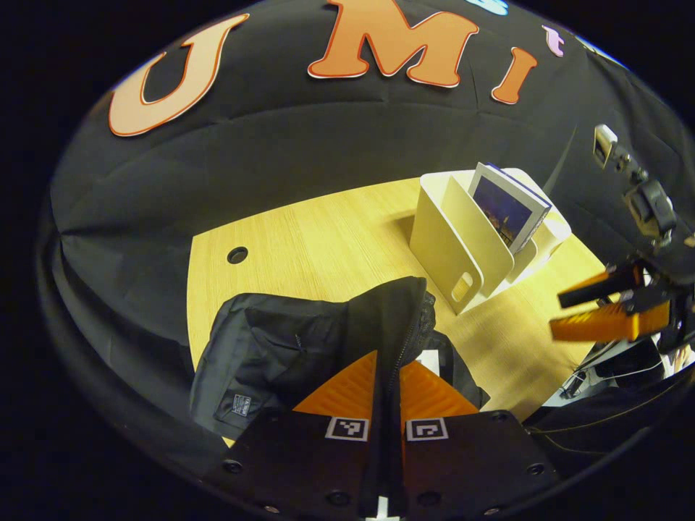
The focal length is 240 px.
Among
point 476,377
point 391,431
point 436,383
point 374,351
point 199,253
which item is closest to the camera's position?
point 391,431

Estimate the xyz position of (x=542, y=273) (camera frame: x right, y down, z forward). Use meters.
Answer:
(0.516, 0.036, 0.456)

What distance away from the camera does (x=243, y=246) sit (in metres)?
0.56

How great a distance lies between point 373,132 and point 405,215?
26.9 centimetres

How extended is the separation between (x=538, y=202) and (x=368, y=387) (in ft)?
1.27

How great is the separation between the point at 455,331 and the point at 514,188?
32.5cm

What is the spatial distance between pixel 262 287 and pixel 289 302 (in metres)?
0.12

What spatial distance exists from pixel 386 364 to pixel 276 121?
0.52 metres

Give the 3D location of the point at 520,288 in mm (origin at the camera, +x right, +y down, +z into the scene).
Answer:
(410, 75, 436)

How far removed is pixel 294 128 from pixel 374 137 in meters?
0.21

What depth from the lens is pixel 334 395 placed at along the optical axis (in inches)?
3.48

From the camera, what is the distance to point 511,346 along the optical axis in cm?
35.1

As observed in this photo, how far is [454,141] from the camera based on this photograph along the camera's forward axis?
565 mm

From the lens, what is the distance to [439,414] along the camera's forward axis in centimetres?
6.8

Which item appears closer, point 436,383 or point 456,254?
point 436,383

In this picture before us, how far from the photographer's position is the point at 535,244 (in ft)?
1.16

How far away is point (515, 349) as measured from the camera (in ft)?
1.13

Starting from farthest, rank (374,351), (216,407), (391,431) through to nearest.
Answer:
(216,407) > (374,351) > (391,431)

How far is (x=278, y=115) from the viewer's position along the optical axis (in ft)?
1.26

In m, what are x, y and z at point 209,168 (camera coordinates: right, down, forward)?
(-0.330, -0.238, 0.431)

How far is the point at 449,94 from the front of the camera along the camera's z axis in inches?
16.19

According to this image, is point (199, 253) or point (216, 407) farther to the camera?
point (199, 253)

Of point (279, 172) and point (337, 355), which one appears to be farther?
point (279, 172)
